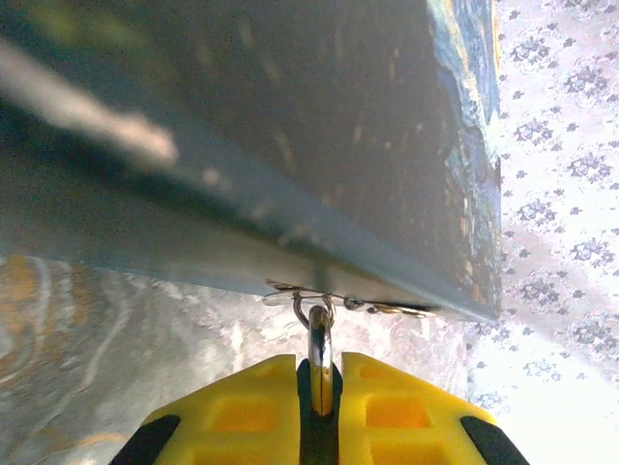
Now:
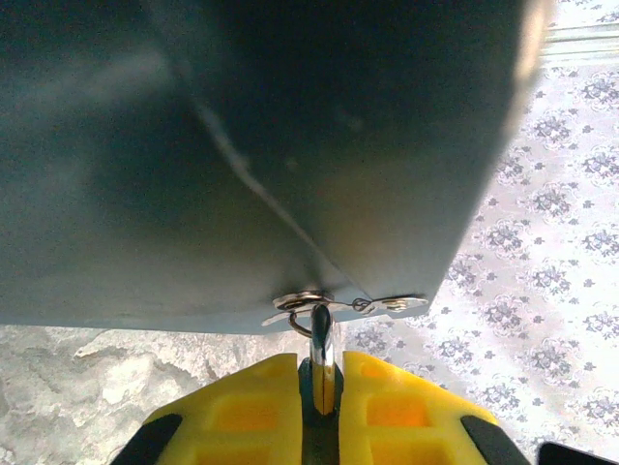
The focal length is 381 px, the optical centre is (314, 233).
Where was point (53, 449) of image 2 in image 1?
[244, 316]
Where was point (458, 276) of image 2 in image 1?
[589, 170]
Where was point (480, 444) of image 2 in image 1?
on the gripper
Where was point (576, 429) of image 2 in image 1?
out of view
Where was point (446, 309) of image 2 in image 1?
[575, 209]
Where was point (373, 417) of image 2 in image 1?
on the gripper
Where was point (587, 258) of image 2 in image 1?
out of view
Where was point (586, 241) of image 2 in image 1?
out of view
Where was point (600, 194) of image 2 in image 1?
out of view
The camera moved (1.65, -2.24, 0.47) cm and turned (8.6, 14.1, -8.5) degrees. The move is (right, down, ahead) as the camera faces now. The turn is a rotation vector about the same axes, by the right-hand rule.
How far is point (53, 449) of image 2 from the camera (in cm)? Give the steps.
Same point in image 1: (244, 316)
Lens distortion: small
With the camera's turn undone = (244, 316) rotated by (-8.6, -14.1, 8.5) degrees = (116, 368)
Parallax in y = 368 - 449 = -81 px
Pixels from centre = 368 - 233 = 135 px
Depth = (focal length * move down - pixels from centre * move ahead) / parallax = (381 * (-2.24) - 135 * 0.47) / (-81) = (-853.44 - 63.45) / (-81) = -916.89 / (-81) = 11.3 cm
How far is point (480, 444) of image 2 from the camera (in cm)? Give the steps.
Same point in image 1: it moves with the camera, so can't triangulate
Estimated depth ≈ 5.6 cm
